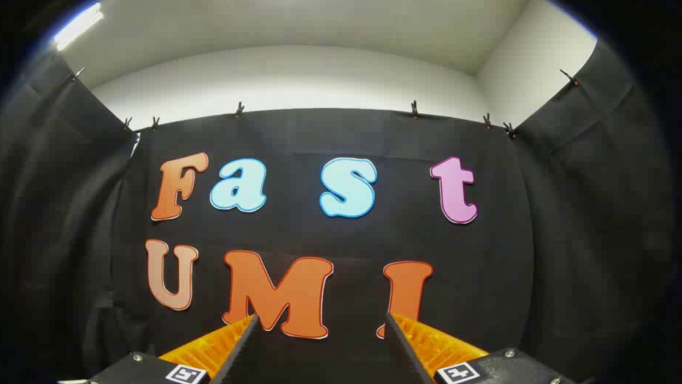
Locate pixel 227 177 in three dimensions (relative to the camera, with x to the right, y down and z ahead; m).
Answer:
(-0.415, -0.071, 0.816)

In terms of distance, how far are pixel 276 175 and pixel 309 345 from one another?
0.653 m

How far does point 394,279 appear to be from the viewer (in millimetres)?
659

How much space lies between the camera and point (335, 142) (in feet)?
2.812

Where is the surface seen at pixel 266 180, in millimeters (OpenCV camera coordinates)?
(-252, -50, 799)

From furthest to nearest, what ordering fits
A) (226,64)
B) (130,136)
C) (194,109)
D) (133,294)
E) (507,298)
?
(226,64) > (194,109) > (130,136) > (133,294) > (507,298)

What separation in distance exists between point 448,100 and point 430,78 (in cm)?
30.2

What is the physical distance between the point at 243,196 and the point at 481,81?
227.4 centimetres

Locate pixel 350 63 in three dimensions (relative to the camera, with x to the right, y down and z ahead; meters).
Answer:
(0.095, -1.209, 1.705)

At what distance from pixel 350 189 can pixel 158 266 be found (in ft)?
2.709

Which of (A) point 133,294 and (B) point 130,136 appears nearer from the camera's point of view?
(A) point 133,294

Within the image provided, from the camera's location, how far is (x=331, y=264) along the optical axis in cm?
67.3

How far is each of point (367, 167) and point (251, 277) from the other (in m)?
0.554

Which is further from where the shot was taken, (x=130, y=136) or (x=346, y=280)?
(x=130, y=136)

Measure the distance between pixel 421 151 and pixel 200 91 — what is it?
1.685 m

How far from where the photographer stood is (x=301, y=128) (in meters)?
0.902

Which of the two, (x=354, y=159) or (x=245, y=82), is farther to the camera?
(x=245, y=82)

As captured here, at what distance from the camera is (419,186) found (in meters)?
0.776

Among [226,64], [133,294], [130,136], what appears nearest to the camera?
[133,294]

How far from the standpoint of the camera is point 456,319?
0.602 metres

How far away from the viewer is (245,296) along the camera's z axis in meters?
0.647

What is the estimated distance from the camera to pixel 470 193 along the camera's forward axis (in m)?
0.779

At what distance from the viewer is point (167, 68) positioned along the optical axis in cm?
158.8
